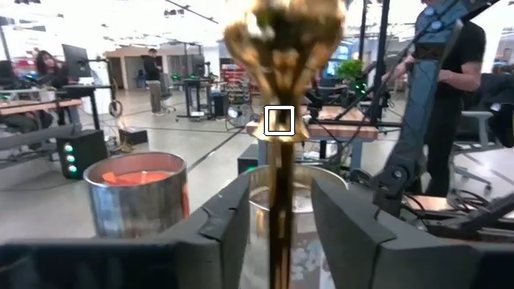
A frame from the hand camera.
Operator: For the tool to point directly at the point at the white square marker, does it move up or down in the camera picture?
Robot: up
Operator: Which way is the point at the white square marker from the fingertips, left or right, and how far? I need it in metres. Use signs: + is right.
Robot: -0.003
